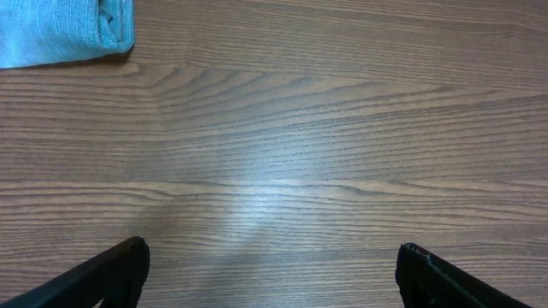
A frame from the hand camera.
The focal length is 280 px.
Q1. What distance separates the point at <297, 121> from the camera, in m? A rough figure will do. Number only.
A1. 0.30

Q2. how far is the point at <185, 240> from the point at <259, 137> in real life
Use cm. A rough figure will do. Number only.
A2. 12

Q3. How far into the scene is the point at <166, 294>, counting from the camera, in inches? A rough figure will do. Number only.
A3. 10

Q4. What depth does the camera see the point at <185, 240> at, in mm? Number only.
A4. 261

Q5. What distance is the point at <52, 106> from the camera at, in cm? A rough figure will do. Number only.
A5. 26

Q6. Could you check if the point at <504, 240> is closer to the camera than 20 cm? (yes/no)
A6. no

